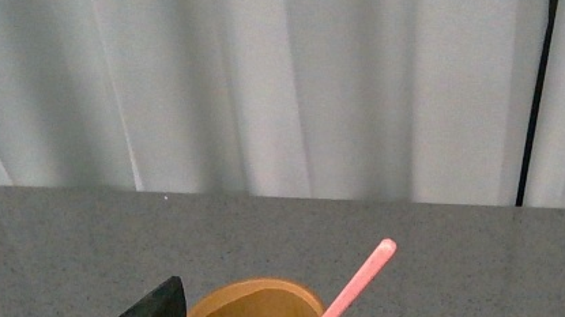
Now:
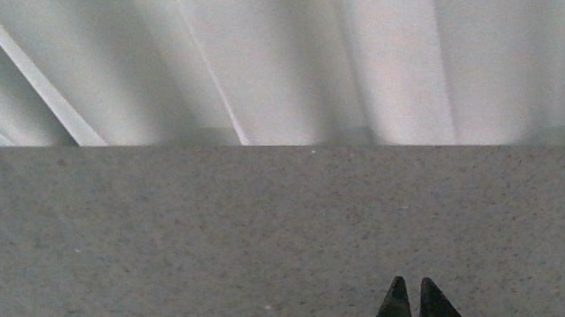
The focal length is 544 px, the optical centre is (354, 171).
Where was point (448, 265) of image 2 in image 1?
[291, 270]
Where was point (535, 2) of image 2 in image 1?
[366, 87]
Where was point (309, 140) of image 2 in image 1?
[195, 189]
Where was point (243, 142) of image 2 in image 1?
[138, 188]
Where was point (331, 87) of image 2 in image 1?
[218, 148]
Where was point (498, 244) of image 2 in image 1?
[332, 258]
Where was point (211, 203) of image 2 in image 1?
[102, 227]
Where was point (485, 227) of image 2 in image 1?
[324, 248]
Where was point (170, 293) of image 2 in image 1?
[52, 286]
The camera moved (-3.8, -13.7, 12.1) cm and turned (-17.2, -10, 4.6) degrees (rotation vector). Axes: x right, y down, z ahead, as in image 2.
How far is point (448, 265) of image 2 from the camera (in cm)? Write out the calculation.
Match in image 1: (291, 270)
Lens distortion: small
Without the rotation = (291, 270) rotated by (17.2, 10, -4.6) degrees = (388, 106)
Parallax in y = 106 - 265 = -159 px
Pixels from centre = 106 - 171 = -65 px
Depth = (focal length * move down - pixels from centre * move ahead) / parallax = (544 * (-13.7) - (-65) * 12.1) / (-159) = (-7452.8 - (-786.5)) / (-159) = -6666.3 / (-159) = 41.9 cm
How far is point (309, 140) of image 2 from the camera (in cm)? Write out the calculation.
Match in image 1: (195, 189)
Lens distortion: small
Without the rotation = (195, 189) rotated by (17.2, 10, -4.6) degrees = (286, 33)
Parallax in y = 33 - 140 = -107 px
Pixels from centre = 33 - 171 = -138 px
Depth = (focal length * move down - pixels from centre * move ahead) / parallax = (544 * (-13.7) - (-138) * 12.1) / (-107) = (-7452.8 - (-1669.8)) / (-107) = -5783 / (-107) = 54.0 cm
